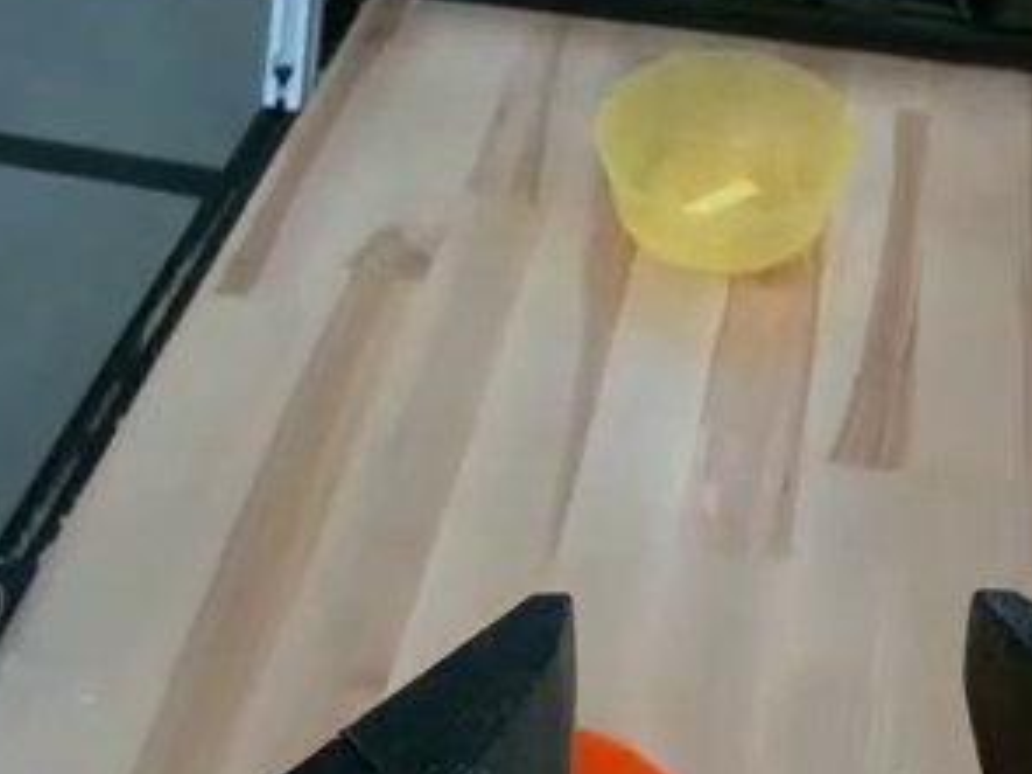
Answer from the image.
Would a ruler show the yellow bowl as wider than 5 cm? Yes
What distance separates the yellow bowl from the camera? 54.9 cm, roughly.
